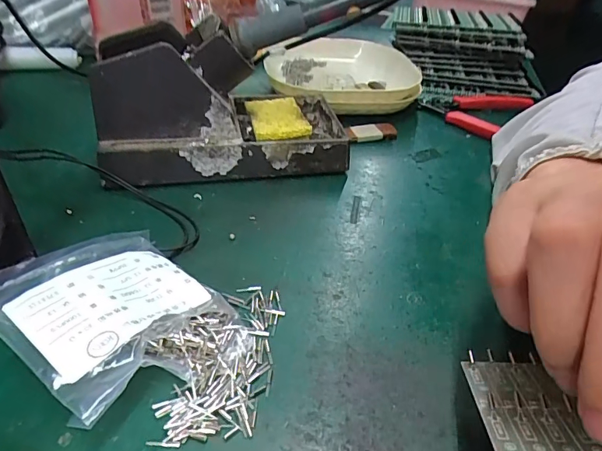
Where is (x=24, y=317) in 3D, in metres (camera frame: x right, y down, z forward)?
(-0.104, 0.035, 0.173)

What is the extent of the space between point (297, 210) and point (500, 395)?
16.3cm

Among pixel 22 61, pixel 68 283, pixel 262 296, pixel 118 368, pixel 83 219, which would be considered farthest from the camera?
pixel 22 61

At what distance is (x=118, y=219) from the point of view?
0.26m

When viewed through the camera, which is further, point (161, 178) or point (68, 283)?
point (161, 178)

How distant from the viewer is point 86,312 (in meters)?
0.18

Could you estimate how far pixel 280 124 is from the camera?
29.8 cm

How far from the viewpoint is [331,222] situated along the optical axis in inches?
10.60

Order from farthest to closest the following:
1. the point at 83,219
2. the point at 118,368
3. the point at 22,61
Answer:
the point at 22,61, the point at 83,219, the point at 118,368

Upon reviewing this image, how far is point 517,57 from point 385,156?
226 mm

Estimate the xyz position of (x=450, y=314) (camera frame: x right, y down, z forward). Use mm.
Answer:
(76, 45, 217)

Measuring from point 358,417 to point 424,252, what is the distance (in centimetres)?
11.1

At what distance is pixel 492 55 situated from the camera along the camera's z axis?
44.4cm

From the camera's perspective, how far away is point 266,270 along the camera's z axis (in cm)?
23.2

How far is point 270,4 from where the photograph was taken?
493mm

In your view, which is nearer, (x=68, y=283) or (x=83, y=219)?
(x=68, y=283)

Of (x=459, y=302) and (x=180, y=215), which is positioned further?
(x=180, y=215)

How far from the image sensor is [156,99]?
26.6 cm

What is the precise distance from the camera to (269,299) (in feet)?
0.71

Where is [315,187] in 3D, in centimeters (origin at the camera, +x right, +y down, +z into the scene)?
(1.1, -2.6, 30.2)

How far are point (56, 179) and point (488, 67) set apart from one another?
0.41m

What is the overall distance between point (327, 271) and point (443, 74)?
0.32 meters

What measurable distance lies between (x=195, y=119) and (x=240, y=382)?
0.17 metres
